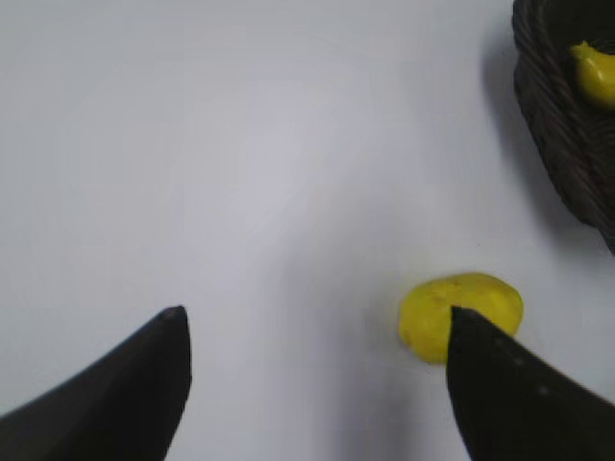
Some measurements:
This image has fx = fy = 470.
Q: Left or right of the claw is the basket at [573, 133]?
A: Right
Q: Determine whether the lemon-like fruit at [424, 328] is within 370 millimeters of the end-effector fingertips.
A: Yes
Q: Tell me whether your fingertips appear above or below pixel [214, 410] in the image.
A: Above
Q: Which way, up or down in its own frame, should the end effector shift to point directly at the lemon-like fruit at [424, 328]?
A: Down
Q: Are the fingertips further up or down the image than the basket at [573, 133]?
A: Down
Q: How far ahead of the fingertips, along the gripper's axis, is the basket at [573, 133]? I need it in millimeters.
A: 162 millimeters
